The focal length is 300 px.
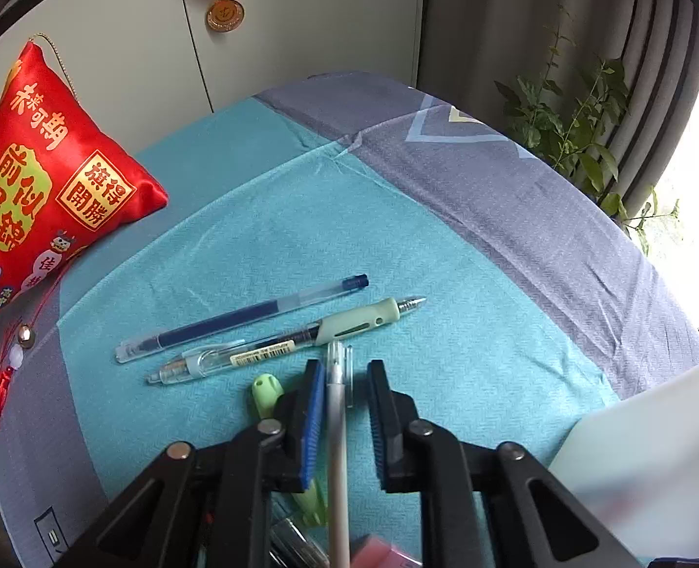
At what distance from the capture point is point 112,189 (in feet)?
0.490

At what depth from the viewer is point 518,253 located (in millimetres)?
162

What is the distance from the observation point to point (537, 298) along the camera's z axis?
0.144m

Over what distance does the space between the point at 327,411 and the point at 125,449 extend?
0.356 feet

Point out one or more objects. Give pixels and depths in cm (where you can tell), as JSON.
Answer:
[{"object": "blue gel pen", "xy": [240, 318], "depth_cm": 13.7}, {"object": "green grip", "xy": [358, 321], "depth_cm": 13.0}, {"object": "red satin pouch", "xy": [40, 196]}, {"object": "pink eraser", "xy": [386, 562]}, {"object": "green pen", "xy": [267, 391], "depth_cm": 11.3}, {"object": "white pen", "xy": [337, 445], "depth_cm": 10.3}]

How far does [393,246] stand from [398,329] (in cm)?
5.0

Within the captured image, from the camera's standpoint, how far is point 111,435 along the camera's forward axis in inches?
4.08

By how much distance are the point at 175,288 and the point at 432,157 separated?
0.201 m

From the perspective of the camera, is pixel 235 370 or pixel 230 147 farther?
pixel 230 147

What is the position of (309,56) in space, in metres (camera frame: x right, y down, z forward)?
(-0.079, -0.454, 0.466)

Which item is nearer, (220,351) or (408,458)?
(408,458)

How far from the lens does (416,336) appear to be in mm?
135

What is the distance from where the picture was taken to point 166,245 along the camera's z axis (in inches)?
6.55

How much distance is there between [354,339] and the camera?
0.135m

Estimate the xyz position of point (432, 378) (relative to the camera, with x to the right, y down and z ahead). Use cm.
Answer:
(3.7, 4.2, 12.4)

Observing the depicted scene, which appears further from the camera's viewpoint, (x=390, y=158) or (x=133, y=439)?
(x=390, y=158)

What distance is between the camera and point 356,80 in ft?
1.006

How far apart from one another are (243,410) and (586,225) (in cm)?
25.9
